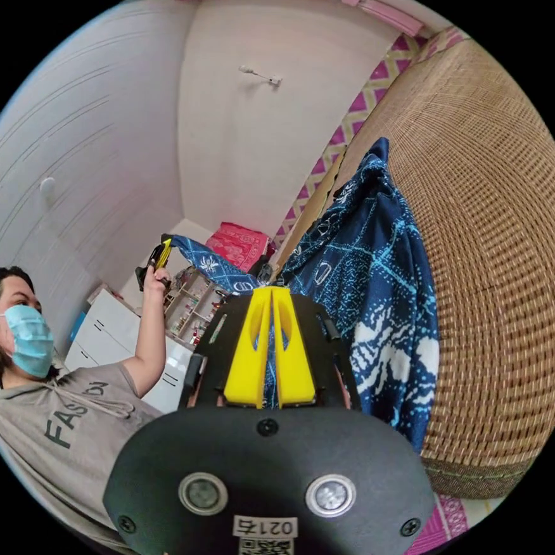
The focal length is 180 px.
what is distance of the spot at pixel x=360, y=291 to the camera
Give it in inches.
10.1in
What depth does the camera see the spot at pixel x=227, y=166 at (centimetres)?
260.5cm
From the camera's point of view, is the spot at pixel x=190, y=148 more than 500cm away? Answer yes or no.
no
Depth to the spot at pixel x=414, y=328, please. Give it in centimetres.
13.6cm
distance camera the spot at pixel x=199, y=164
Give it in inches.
107.0in
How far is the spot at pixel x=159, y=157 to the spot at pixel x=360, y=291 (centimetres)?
364.7cm
